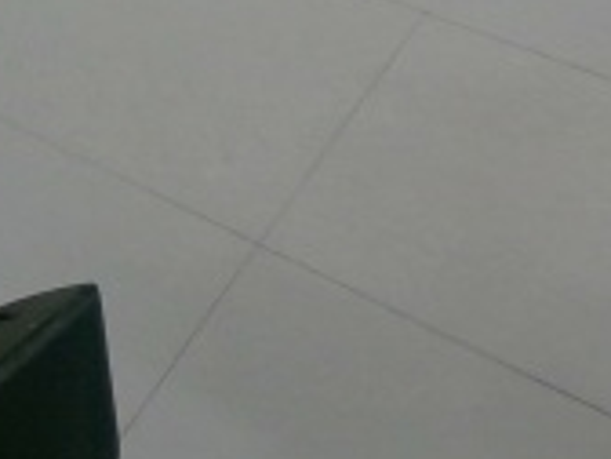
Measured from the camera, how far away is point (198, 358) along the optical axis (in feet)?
0.678

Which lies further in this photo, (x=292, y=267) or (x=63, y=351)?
(x=292, y=267)

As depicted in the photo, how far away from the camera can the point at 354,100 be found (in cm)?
23.8

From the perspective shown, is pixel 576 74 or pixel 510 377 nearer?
pixel 510 377

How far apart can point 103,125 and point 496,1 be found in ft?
0.415

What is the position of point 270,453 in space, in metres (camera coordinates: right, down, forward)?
(-0.008, 0.054, 0.190)

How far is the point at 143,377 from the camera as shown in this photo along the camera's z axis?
207 mm

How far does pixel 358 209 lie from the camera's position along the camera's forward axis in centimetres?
21.9

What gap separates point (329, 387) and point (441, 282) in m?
0.040

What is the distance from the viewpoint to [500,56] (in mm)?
235

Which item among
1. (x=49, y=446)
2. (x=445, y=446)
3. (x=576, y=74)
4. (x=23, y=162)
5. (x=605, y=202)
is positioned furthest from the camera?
(x=23, y=162)

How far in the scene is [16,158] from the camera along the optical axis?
9.89 inches

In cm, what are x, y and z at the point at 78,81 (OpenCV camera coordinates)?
(-6.9, -4.5, 26.2)

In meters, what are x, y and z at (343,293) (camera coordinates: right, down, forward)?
(0.011, 0.017, 0.207)

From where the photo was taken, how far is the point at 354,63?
245mm

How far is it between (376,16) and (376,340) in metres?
0.109

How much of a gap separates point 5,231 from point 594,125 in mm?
169

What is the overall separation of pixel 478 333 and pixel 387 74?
0.088 metres

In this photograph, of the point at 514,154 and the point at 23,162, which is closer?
the point at 514,154

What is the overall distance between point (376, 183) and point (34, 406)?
0.507 ft

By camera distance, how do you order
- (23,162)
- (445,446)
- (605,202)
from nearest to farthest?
(445,446) < (605,202) < (23,162)

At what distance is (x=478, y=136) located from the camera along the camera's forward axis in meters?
0.223

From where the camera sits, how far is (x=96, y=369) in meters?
0.090
